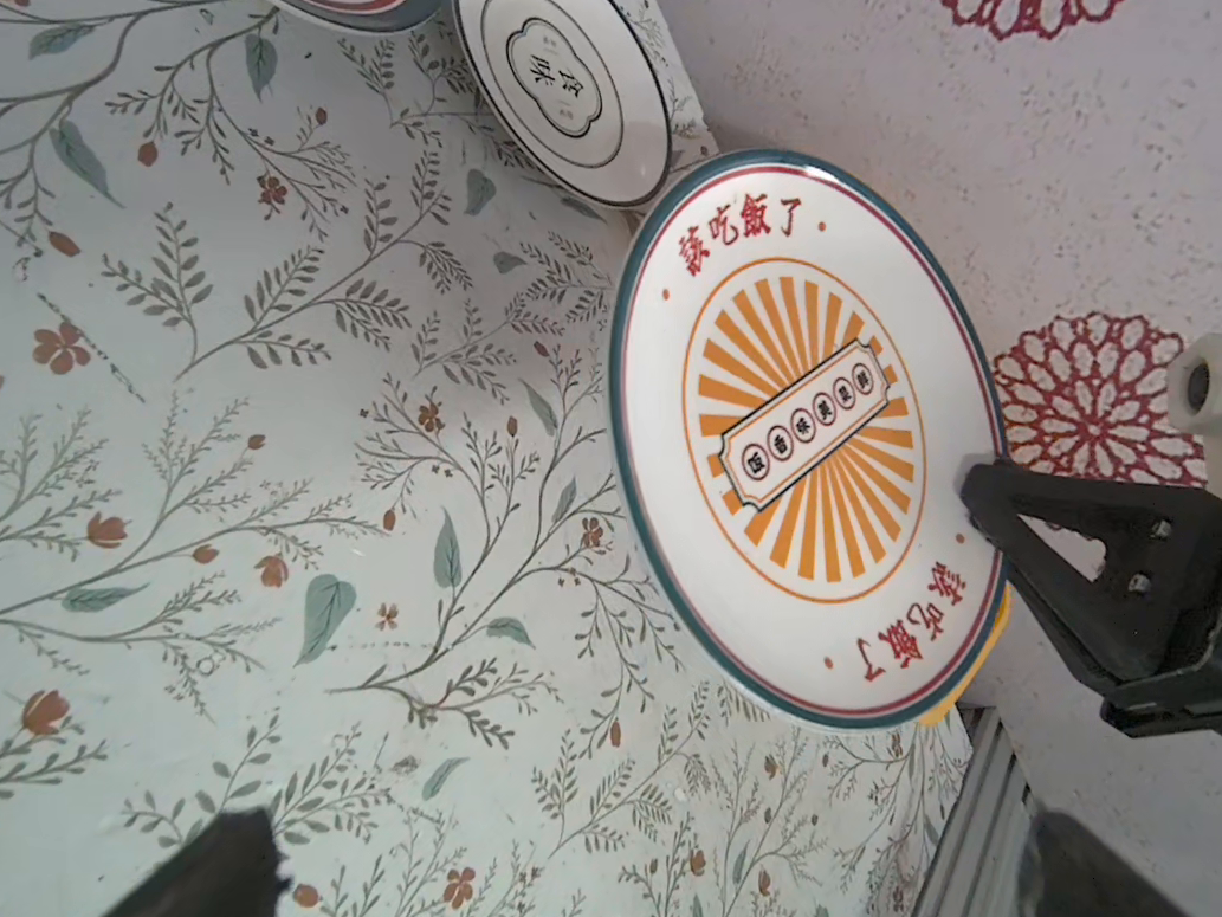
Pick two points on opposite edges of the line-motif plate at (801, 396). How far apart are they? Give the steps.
Real size ~ 17.6 cm
Edges: (801, 156), (811, 721)
Size in pixels = sqrt((811 - 801)**2 + (721 - 156)**2) = 565 px
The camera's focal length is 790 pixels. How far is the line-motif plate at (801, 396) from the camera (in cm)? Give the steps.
Depth = focal length * real size / size in pixels = 790 * 17.6 / 565 = 24.6 cm
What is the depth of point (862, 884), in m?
0.50
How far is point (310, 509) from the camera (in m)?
0.32
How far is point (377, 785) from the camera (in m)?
0.30
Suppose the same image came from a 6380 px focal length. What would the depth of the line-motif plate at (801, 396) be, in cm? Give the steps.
Depth = focal length * real size / size in pixels = 6380 * 17.6 / 565 = 198.7 cm
